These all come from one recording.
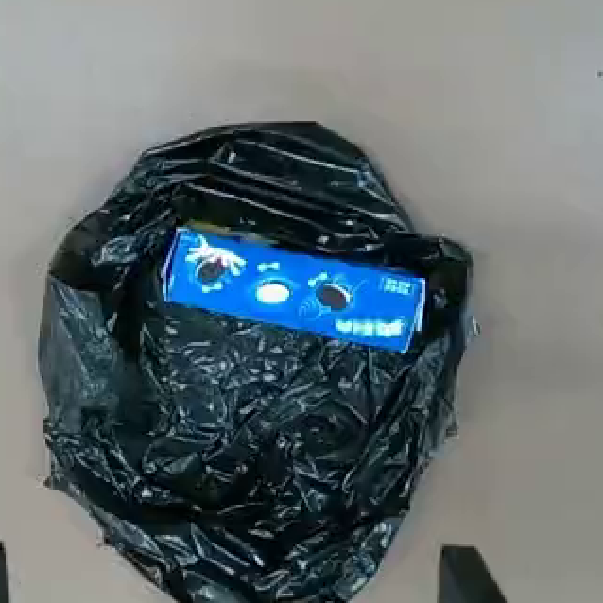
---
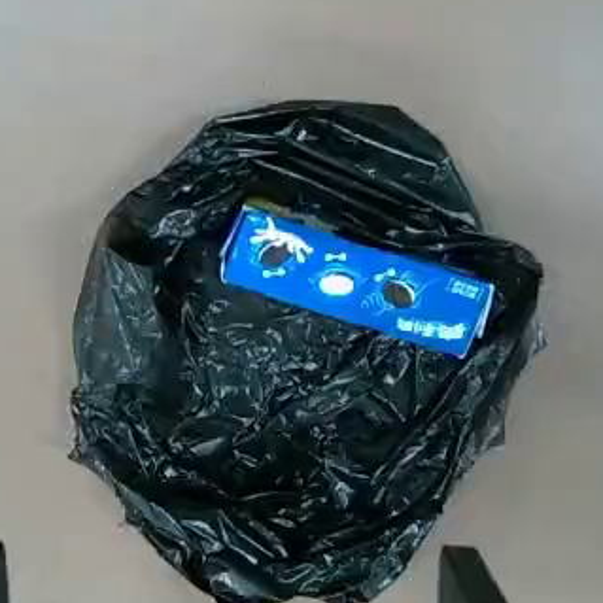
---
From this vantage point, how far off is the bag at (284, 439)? I'd estimate 577 mm.
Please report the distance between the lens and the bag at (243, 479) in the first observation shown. I'd say 600 mm.
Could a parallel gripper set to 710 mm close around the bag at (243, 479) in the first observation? Yep
